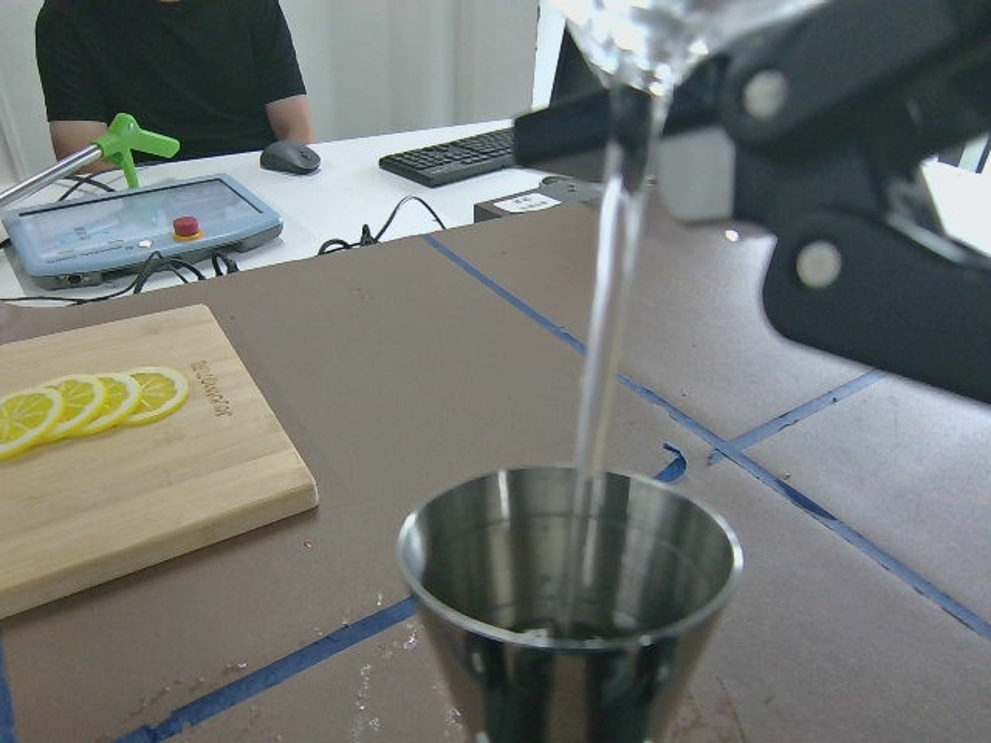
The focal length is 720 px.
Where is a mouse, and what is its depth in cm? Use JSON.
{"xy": [284, 155], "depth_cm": 118.3}
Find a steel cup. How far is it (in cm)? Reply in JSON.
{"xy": [593, 669], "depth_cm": 15.6}
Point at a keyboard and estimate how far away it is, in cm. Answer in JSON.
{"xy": [445, 163], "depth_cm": 120.9}
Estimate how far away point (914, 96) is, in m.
0.113
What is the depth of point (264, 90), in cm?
144.5
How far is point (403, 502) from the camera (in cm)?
40.4
